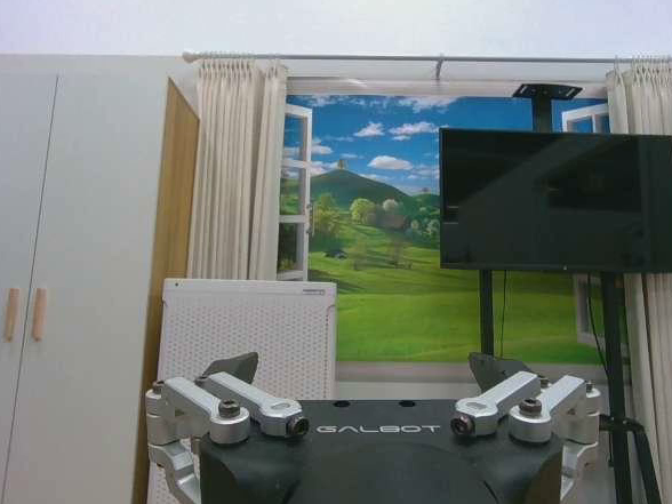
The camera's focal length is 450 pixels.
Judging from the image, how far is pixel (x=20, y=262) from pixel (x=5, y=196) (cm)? 23.8 cm
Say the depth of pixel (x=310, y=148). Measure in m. 2.066 m
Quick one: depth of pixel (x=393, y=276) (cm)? 195.9 cm
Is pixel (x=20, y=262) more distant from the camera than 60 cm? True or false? true
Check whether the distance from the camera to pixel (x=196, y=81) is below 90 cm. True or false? false
